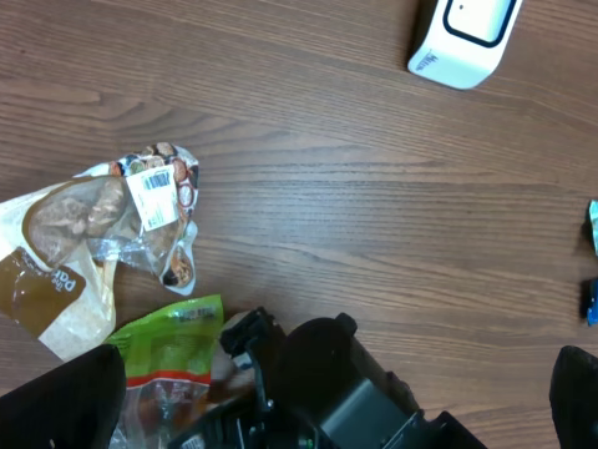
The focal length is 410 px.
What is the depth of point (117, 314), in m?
0.388
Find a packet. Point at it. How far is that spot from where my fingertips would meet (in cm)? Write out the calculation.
Where the fingertips would meet: at (327, 369), depth ≈ 9.5 cm
Packet: at (33, 250), depth ≈ 32.8 cm
Forward = object depth − fingertip depth = 32.8 − 9.5 = 23.3 cm
Right of the fingertips ≈ -24.4 cm
Down from the fingertips ≈ -1.4 cm
Straight-line distance = √(forward² + right² + down²) = √(23.3² + (-24.4)² + (-1.4)²) = 33.8 cm
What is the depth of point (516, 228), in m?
0.507
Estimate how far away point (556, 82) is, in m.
0.529
